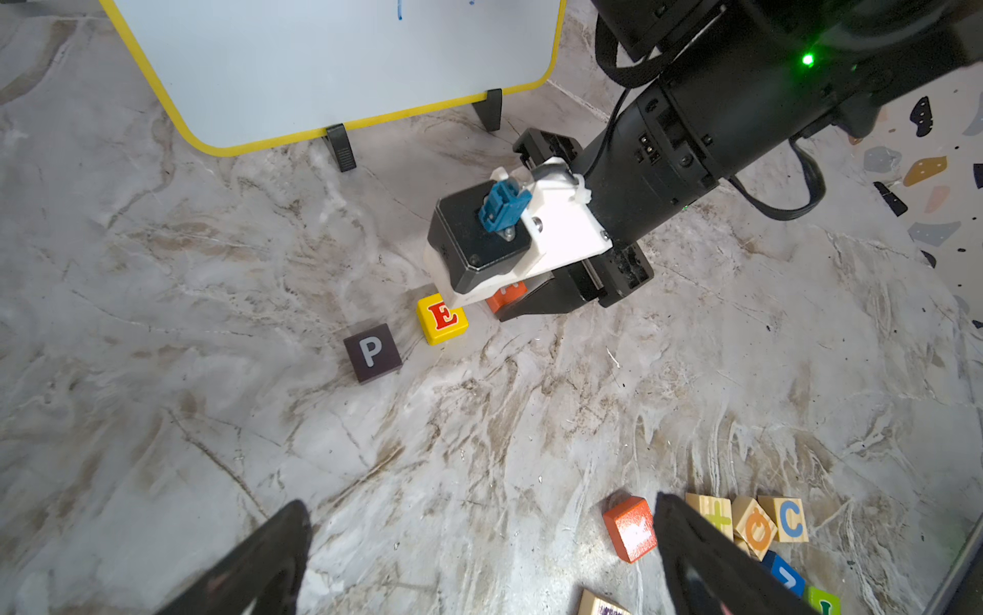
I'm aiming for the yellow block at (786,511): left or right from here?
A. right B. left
A
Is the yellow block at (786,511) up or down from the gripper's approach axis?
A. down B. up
A
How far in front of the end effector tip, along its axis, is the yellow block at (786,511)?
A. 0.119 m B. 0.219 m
A
